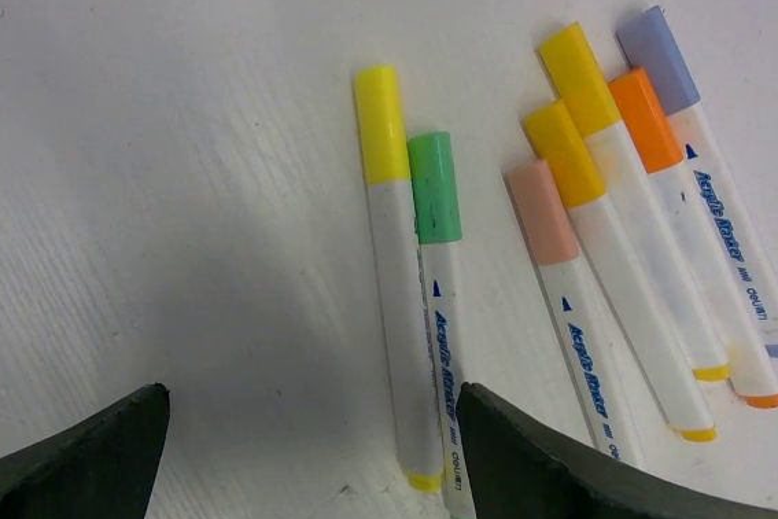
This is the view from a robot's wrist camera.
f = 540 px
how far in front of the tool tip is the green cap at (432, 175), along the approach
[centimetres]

The approach depth from the fingertips to the green cap at (432, 175) is about 5 cm.

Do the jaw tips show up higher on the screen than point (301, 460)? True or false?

True.

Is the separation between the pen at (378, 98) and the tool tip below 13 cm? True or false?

true

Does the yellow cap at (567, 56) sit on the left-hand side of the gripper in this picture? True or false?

false

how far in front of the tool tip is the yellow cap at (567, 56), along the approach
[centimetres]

To be level with the yellow cap at (567, 56), the gripper must still advance 8 cm.

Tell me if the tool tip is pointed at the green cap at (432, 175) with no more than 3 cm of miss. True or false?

false

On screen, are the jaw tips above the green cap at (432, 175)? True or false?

False.

